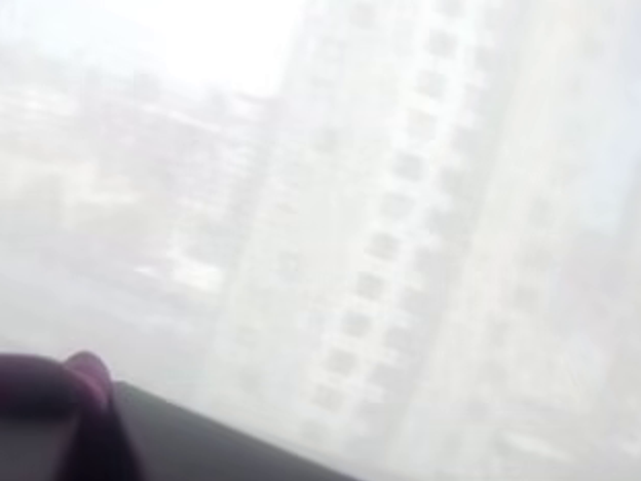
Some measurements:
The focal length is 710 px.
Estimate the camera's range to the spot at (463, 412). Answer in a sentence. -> Measured from the camera, the spot at (463, 412) is 730 millimeters away.
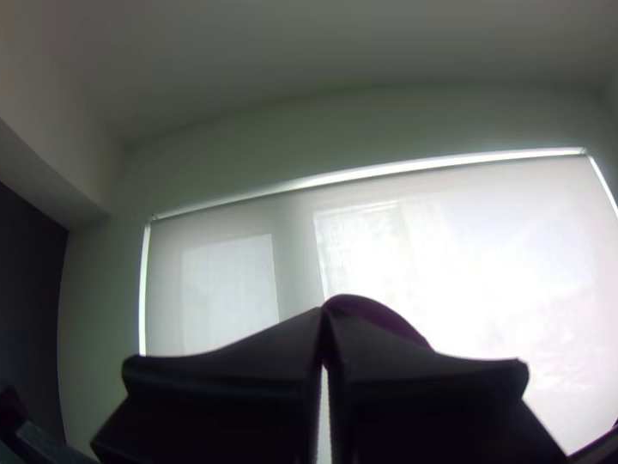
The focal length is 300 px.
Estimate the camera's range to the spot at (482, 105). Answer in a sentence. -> Measured from the camera, the spot at (482, 105) is 959 millimeters away.
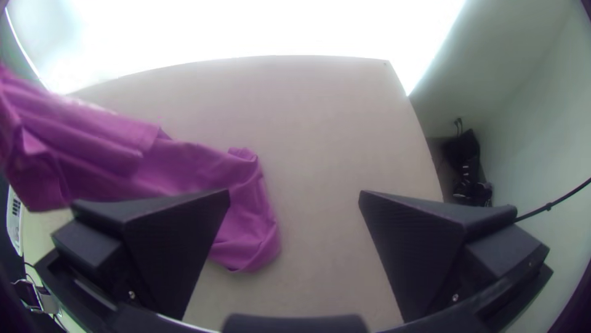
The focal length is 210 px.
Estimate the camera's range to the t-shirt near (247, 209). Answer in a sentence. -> Measured from the camera, the t-shirt near (247, 209) is 289 millimeters away.
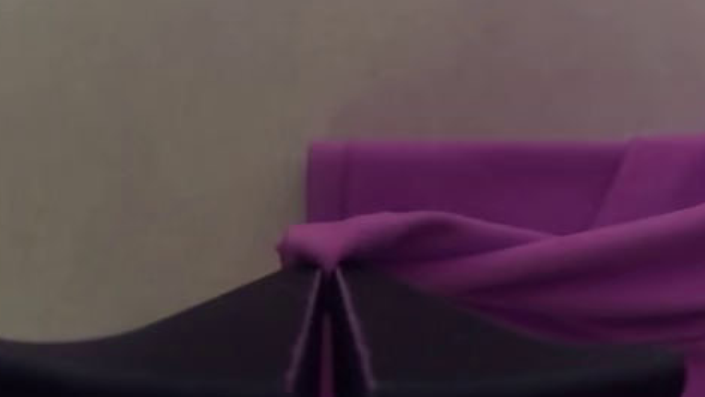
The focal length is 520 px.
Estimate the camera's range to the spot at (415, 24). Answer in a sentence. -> Measured from the camera, the spot at (415, 24) is 177 millimeters away.
